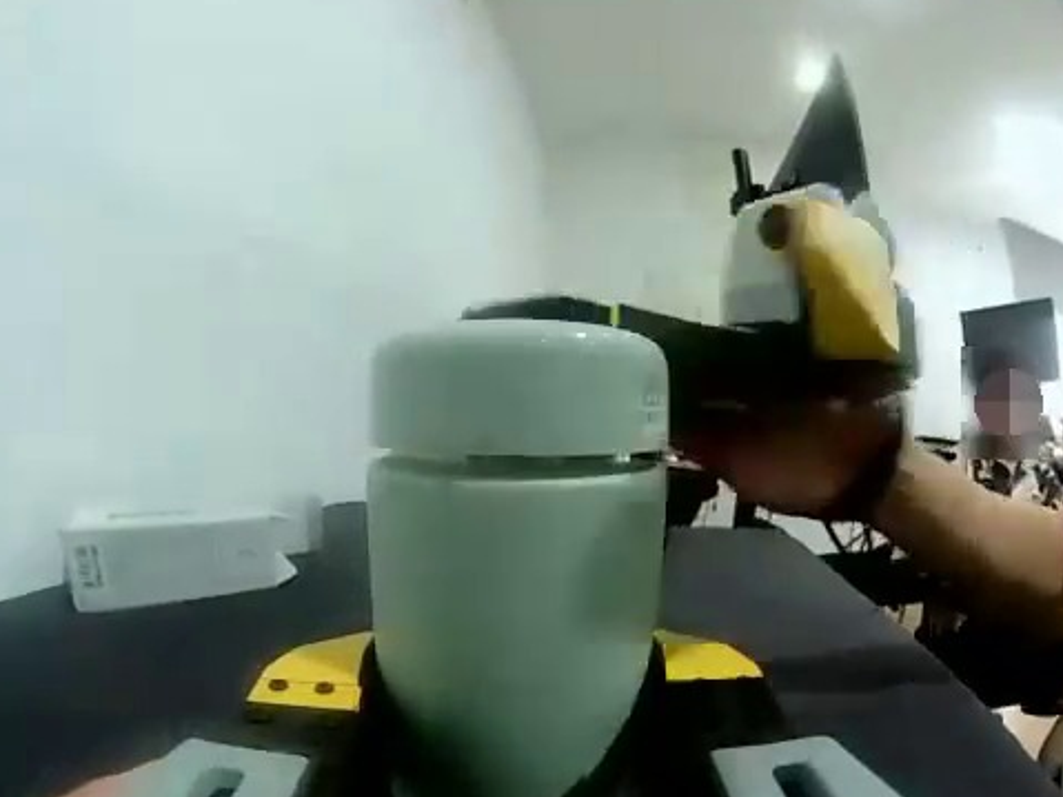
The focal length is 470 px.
To reach the lid, the small white box @ column 125, row 558 would have to move horizontally in the image, toward the right.
The lid is the target; the vertical direction the small white box @ column 125, row 558 needs to travel in the image is up.
toward the small white box @ column 125, row 558, the camera-relative depth direction for the lid: farther
